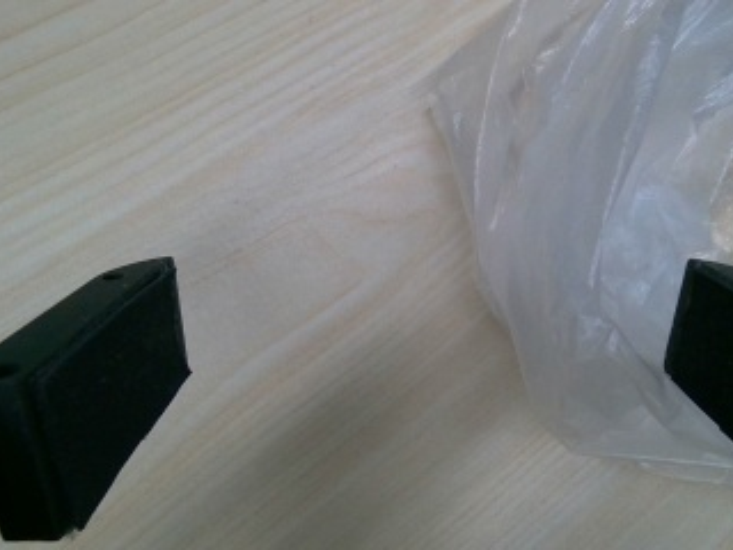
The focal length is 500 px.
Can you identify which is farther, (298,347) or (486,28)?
(486,28)

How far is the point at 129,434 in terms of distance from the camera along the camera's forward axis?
0.255ft

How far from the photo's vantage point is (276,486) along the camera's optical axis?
0.464 ft

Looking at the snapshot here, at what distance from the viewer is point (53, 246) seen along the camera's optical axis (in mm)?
155

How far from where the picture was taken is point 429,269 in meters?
0.157

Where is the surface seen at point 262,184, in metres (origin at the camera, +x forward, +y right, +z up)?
(0.161, -0.033, 0.029)

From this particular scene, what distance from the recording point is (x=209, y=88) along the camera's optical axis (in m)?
0.168

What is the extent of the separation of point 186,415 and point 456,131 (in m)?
0.121

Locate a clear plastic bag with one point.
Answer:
(640, 218)

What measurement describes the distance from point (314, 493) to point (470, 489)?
0.045 meters

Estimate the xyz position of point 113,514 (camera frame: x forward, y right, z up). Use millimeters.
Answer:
(139, -69, -66)

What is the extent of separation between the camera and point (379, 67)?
17.2cm

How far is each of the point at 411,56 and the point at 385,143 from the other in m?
0.035

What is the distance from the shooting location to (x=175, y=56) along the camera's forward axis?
0.171 meters

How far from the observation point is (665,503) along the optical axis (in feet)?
0.468

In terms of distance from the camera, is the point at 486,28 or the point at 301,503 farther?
the point at 486,28

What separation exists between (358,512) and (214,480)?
0.137 ft
